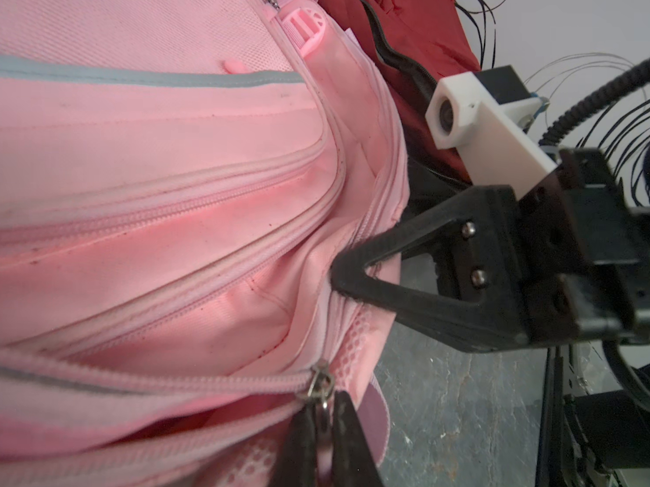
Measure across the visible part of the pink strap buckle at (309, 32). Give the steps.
Actual size ≈ 3.1 cm
Endpoints: (294, 10), (318, 44)
Size in the image = √((318 - 294)² + (44 - 10)²) = 42 px
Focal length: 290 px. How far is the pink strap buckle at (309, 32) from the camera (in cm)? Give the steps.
Distance from the camera = focal length × actual size / size in the image = 290 × 3.1 / 42 = 21.4 cm
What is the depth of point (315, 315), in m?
0.112
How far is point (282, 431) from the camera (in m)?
0.086
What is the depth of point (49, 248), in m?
0.082
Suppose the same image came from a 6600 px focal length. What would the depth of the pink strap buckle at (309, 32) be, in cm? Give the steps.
Distance from the camera = focal length × actual size / size in the image = 6600 × 3.1 / 42 = 487.1 cm
